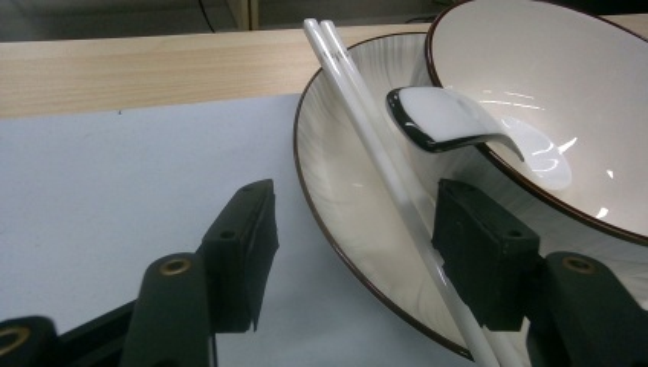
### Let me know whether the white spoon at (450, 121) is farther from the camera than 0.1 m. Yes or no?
no

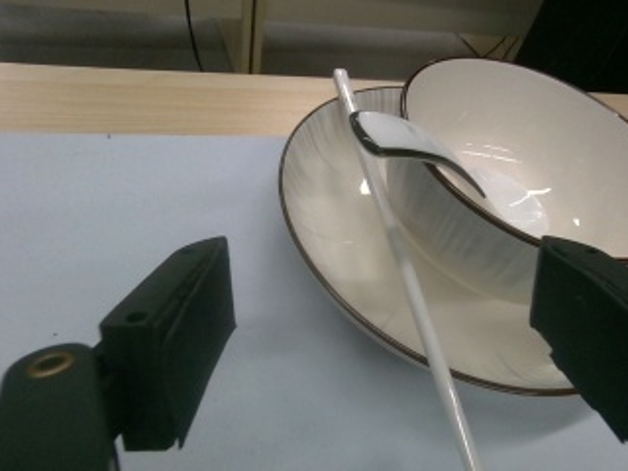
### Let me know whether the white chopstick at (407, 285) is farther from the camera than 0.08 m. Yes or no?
yes

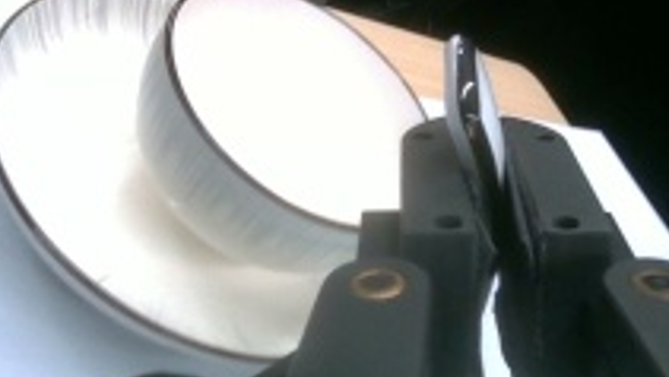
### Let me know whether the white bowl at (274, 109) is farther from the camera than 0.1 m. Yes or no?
yes

